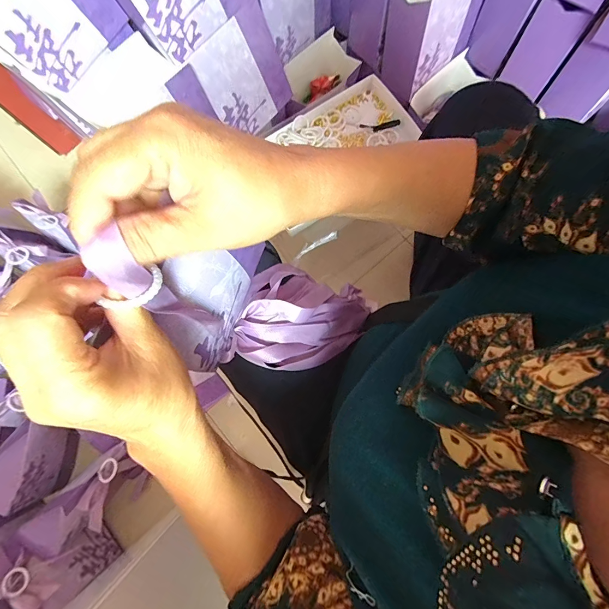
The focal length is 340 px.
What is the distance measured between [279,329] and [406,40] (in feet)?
1.486

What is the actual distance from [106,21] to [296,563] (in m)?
0.590

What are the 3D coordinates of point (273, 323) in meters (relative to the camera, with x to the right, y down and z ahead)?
(-0.033, 0.020, 0.357)

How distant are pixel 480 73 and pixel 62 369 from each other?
0.676 metres

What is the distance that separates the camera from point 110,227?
0.149 meters

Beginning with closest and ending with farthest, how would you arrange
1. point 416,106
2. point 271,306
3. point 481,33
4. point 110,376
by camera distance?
point 110,376 < point 271,306 < point 481,33 < point 416,106

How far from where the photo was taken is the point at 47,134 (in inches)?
25.17

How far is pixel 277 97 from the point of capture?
1.850 feet

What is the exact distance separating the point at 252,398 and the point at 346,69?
1.933 ft

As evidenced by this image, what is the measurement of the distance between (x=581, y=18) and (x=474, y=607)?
564 millimetres

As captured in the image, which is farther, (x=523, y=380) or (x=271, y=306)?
(x=271, y=306)

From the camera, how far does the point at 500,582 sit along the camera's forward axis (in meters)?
0.121

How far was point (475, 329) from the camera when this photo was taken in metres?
0.232

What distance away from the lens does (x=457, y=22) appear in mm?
465

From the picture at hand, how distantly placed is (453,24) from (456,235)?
1.295 ft

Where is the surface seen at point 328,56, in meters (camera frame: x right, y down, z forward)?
(0.042, -0.438, 0.607)

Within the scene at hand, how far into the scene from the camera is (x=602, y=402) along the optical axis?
147mm

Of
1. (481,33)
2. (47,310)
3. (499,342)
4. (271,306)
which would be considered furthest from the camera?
(481,33)

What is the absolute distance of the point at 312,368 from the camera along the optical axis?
1.253 feet

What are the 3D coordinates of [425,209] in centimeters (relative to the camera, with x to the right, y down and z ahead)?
(8.3, -6.5, 23.6)

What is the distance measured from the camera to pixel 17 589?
51.4 centimetres

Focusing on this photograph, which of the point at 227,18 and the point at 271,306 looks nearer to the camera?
the point at 271,306

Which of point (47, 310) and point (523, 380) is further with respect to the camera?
point (523, 380)
